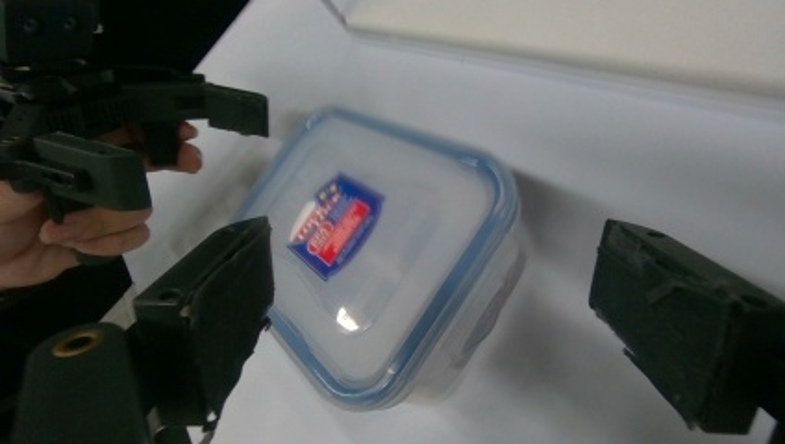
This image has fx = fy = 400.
> Looking at the box near column 389, row 258, how wide is it (inches)? Roughly is fine. Digits only.
5
> Need depth of the box near column 389, row 258 from the camera. Report lengths in inches. Roughly is fine. Digits only.
5
